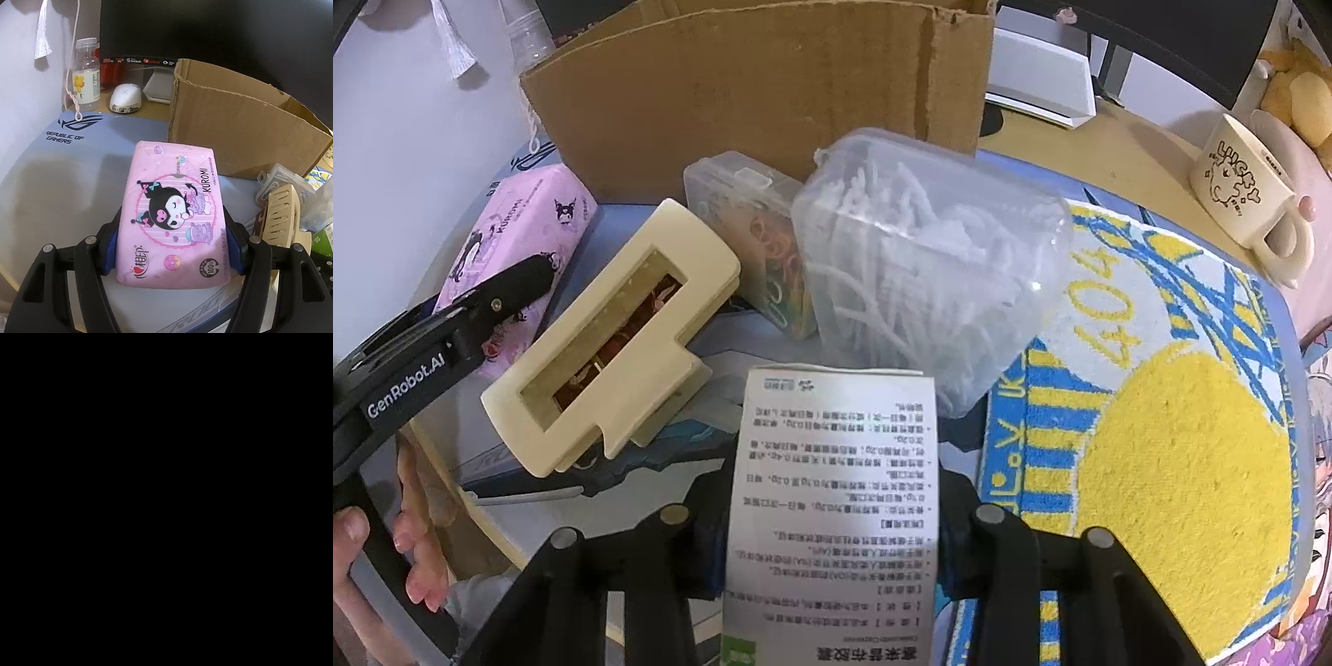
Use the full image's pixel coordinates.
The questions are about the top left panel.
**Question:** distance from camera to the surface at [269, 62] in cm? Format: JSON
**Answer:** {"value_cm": 19.3}

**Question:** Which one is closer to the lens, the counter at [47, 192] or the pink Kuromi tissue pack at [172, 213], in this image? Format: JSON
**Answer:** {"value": "pink Kuromi tissue pack"}

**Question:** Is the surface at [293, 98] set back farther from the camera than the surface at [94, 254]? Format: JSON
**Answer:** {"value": true}

